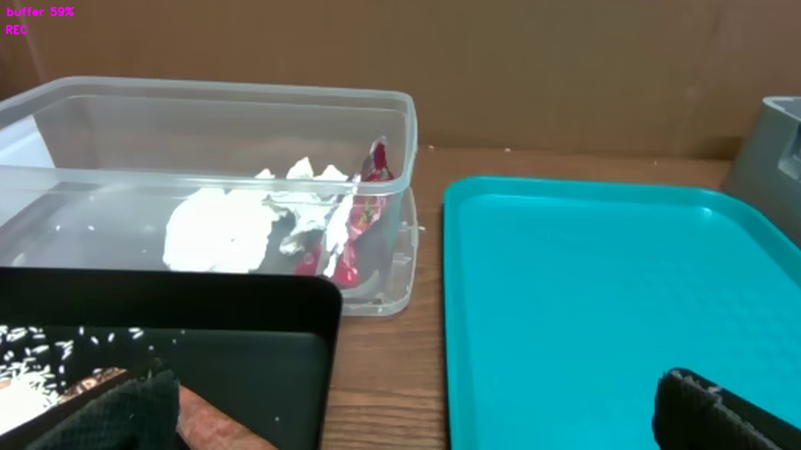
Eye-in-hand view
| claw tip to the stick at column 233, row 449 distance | 173mm. |
